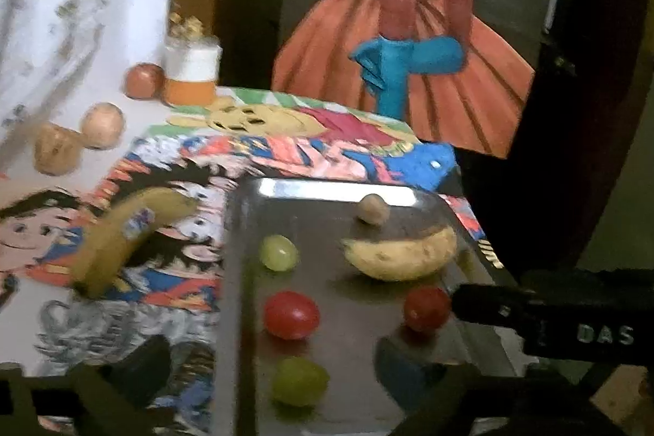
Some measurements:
Estimate the green grape's real width, not how big it looks in the image. Tell me briefly.
Looks like 2.7 cm.

How far away does the green grape sit from the point where this was shot? Tell me briefly.
18.4 cm, roughly.

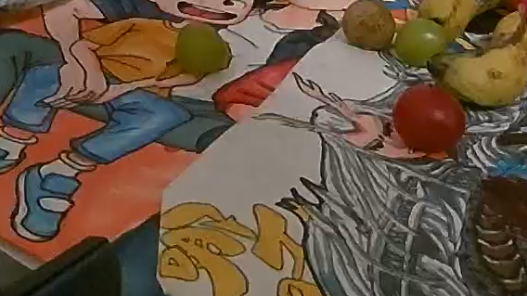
Estimate the red tomato's real width, not how big it looks in the image. Tell me briefly.
Looks like 3.2 cm.

How far away does the red tomato sit from the point where this was shot? Tell me briefly.
29.2 cm, roughly.

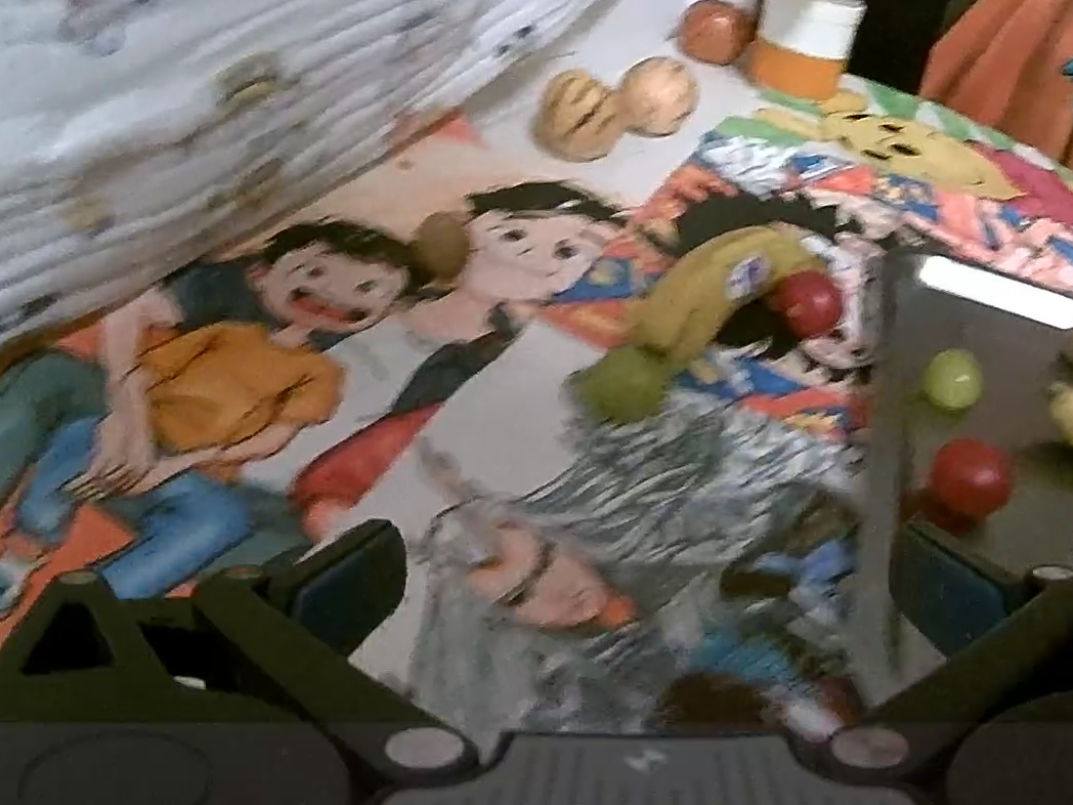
Estimate the red fruit at [810, 302]'s real width, not how big it looks in the image. Tell me briefly.
Looks like 2.9 cm.

How far away does the cartoon-printed counter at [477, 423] sit from the point where this was shot? Tell me briefly.
24.9 cm, roughly.

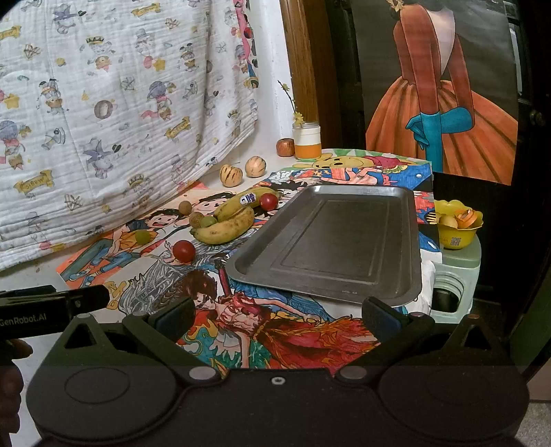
How far away does the empty metal tray sit from the point where this was shot? Tell me briefly.
32.7 cm, roughly.

